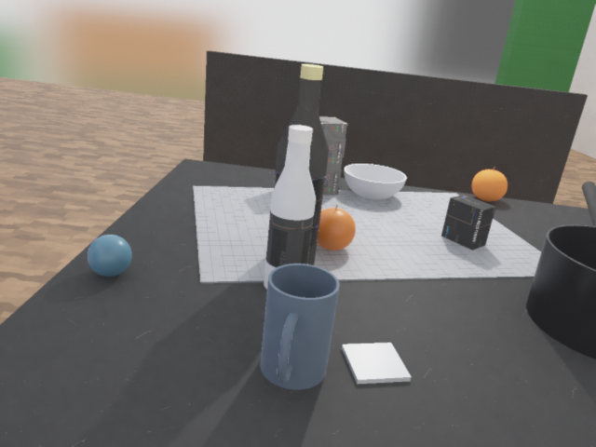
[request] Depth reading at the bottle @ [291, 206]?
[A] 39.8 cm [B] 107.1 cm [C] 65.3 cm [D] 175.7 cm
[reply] C
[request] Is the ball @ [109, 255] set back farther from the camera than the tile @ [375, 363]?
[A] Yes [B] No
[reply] A
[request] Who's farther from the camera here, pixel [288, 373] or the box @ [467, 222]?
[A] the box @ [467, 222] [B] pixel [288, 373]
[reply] A
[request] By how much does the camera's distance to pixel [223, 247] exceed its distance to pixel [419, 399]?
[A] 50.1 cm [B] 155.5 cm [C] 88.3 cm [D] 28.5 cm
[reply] D
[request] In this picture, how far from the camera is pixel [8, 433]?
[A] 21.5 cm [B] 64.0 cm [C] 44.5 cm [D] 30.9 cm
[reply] C
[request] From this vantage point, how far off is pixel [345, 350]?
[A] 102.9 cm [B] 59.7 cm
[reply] B
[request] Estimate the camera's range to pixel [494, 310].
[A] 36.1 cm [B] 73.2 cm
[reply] B
